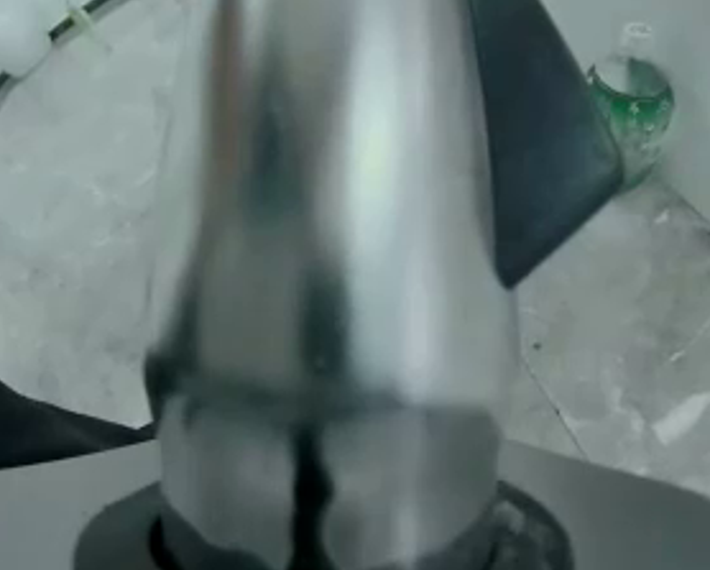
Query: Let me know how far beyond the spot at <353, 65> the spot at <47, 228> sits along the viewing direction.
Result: 30.5 inches
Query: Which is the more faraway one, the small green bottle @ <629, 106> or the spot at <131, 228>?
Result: the spot at <131, 228>
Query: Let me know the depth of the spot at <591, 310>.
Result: 15.5 inches
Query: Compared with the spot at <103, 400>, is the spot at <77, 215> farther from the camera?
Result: yep
